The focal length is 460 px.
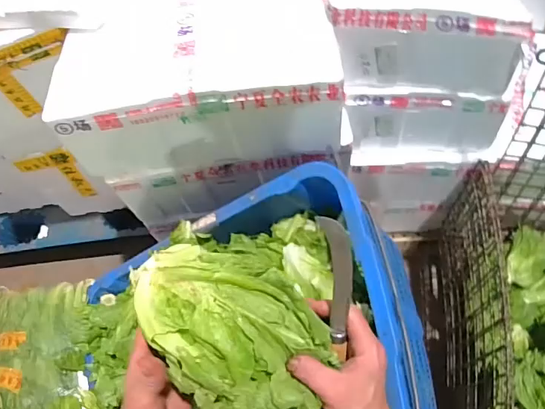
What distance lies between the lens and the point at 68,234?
1.546 metres

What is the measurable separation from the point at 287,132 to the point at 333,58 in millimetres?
145

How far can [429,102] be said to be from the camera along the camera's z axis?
87.3 cm

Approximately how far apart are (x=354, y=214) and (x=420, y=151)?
426 millimetres

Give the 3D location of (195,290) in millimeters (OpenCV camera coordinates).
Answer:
(-65, 73, 379)

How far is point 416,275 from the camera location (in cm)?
150.6

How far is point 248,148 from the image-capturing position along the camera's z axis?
766 mm

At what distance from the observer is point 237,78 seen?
2.114 feet

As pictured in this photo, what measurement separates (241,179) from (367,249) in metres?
0.341

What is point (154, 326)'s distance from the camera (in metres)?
0.370

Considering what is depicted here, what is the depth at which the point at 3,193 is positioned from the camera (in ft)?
4.935

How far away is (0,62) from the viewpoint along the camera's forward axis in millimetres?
822

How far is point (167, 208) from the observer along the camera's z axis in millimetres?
942

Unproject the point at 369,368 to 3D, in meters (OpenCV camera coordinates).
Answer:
(0.086, 0.136, 0.370)

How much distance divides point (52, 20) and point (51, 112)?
235mm

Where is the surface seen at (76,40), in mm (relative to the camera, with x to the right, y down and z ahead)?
(-330, -307, 731)
